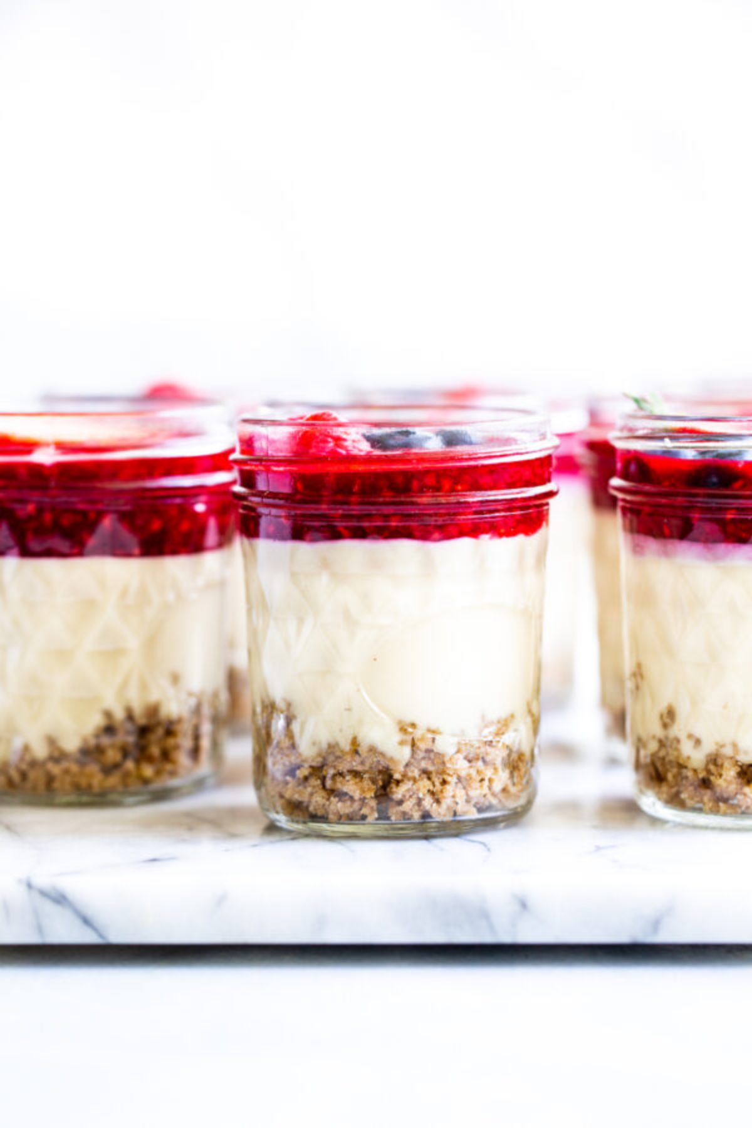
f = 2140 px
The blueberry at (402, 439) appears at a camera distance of 45.9 centimetres.
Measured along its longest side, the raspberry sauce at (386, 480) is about 6.8 centimetres.
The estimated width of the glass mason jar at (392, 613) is 6.3 centimetres.
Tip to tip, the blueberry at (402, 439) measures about 1.6 centimetres.
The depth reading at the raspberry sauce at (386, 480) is 45.9 centimetres.
